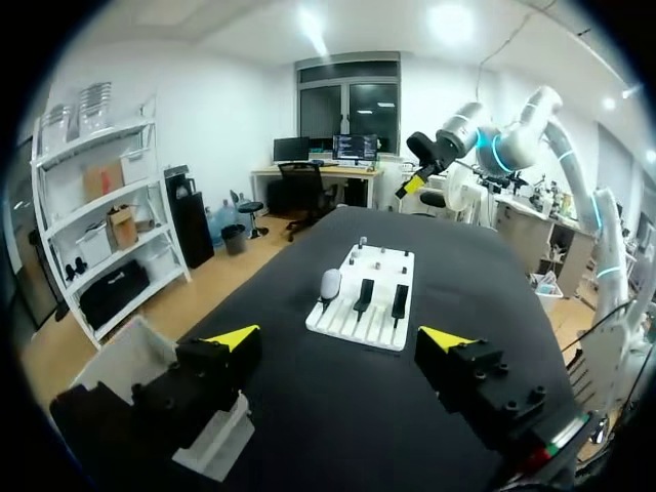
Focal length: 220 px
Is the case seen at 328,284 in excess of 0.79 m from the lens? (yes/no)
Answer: no
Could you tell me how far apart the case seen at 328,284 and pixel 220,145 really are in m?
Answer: 2.57
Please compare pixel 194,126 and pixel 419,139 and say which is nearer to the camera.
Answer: pixel 419,139
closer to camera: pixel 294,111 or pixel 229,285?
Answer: pixel 229,285
